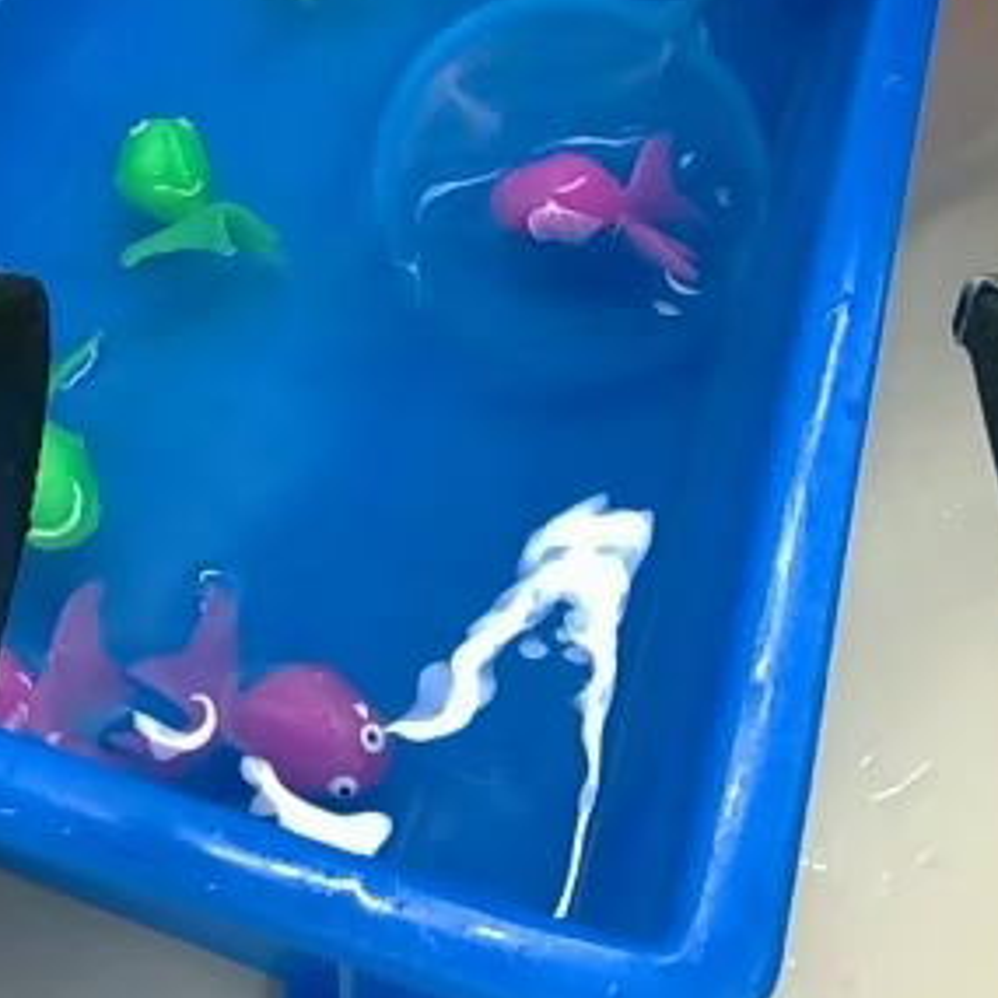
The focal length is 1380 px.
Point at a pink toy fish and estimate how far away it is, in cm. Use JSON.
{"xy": [562, 197], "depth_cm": 26.1}
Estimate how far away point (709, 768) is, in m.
0.154
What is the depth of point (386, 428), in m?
0.247
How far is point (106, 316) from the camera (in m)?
0.263
